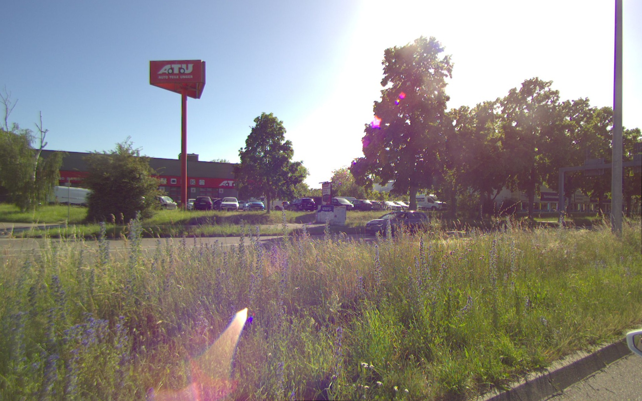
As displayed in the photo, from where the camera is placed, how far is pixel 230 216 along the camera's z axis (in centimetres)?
2728

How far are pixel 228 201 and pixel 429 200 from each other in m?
27.7

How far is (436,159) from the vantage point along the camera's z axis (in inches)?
1181

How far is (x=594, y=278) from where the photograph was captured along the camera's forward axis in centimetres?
539

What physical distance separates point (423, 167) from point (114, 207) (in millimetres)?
25845

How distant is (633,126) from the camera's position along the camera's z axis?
180 ft

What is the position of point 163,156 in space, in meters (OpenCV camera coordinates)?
(-24.69, -6.90, 50.66)

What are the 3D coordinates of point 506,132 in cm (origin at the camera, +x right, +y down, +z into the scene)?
(1919, -707, 3444)

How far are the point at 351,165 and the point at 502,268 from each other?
2484 cm

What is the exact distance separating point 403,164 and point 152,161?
38855 mm

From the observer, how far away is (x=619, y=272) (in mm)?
5998

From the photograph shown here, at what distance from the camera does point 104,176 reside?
78.1ft

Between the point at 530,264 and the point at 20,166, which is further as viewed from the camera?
the point at 20,166

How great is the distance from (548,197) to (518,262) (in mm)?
66182

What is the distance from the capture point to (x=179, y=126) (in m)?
32.2

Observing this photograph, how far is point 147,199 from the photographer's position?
85.1 feet

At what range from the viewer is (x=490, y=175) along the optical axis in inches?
1346

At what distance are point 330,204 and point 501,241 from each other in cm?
2356

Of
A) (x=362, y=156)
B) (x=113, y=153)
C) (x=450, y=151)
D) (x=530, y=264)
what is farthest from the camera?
(x=362, y=156)

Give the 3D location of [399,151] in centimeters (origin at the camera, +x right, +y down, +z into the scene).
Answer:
(687, -443, 2962)

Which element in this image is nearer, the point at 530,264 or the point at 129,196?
the point at 530,264

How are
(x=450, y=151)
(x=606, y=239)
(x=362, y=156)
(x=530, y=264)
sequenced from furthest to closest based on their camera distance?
(x=362, y=156) → (x=450, y=151) → (x=606, y=239) → (x=530, y=264)

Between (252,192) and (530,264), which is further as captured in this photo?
(252,192)
